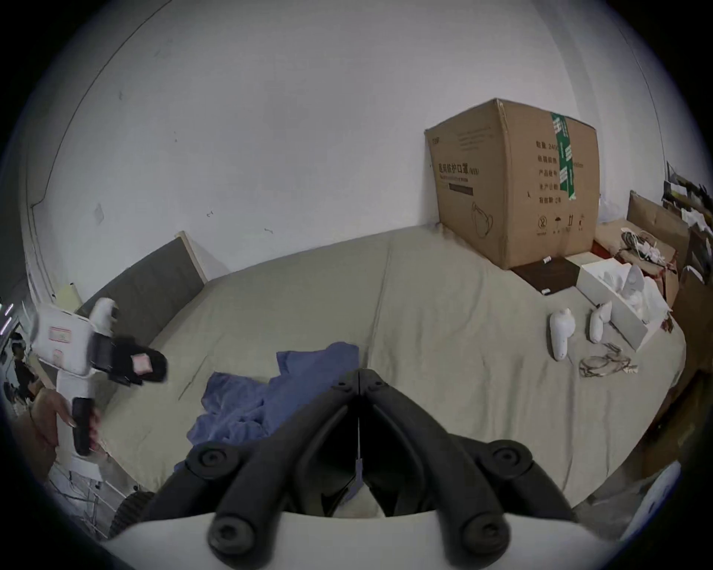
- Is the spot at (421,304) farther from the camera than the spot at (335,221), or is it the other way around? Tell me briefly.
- That's the spot at (335,221).
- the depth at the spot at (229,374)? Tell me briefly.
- Approximately 42.2 centimetres.
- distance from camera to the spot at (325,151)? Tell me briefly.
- 88.6 centimetres.
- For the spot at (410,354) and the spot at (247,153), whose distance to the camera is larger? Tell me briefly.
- The spot at (247,153) is farther.
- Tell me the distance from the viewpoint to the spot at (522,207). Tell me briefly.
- Somewhere near 44.6 centimetres.
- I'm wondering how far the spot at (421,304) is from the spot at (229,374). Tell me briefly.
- It's about 50.3 centimetres.
